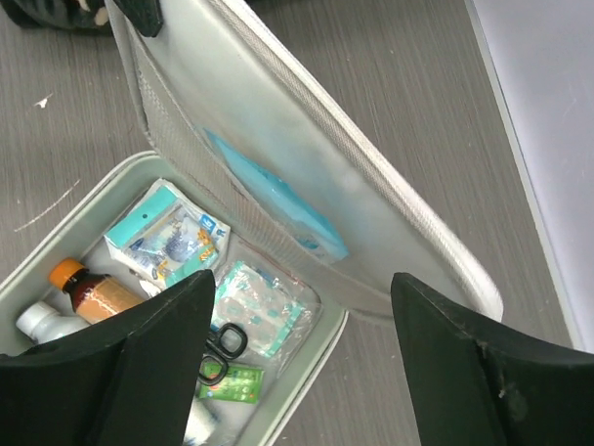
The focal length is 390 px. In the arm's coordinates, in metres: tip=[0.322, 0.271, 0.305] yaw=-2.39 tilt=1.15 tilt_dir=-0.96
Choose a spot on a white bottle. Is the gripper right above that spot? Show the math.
White bottle: pixel (42, 323)
Spot straight below the gripper: (230, 314)
Gap right in the picture ≈ -0.166 m
Gap up in the picture ≈ -0.011 m
Picture right, in the arm's axes = (cos(yaw), sin(yaw)) = (cos(-2.39), sin(-2.39)) = (-0.731, -0.683)
Picture up, in the arm's axes = (-sin(yaw), cos(yaw)) = (0.683, -0.731)
Move = gap right · picture right + gap up · picture up = -0.166 · (-0.731, -0.683) + (-0.011) · (0.683, -0.731) = (0.114, 0.121) m
New position = tip + move = (0.322, 0.271) + (0.114, 0.121) = (0.436, 0.392) m
Distance to move = √(0.114² + 0.121²) = 0.166 m
Lined up (within 0.02 m)? 0.166 ≥ 0.02, so no
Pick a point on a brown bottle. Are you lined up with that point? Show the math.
Brown bottle: pixel (99, 297)
Spot straight below the gripper: (230, 314)
Gap right in the picture ≈ -0.121 m
Gap up in the picture ≈ 0.011 m
Picture right, in the arm's axes = (cos(yaw), sin(yaw)) = (cos(-2.39), sin(-2.39)) = (-0.731, -0.683)
Picture up, in the arm's axes = (-sin(yaw), cos(yaw)) = (0.683, -0.731)
Move = gap right · picture right + gap up · picture up = -0.121 · (-0.731, -0.683) + 0.011 · (0.683, -0.731) = (0.096, 0.075) m
New position = tip + move = (0.322, 0.271) + (0.096, 0.075) = (0.418, 0.346) m
Distance to move = √(0.096² + 0.075²) = 0.122 m
Lined up (within 0.02 m)? 0.122 ≥ 0.02, so no
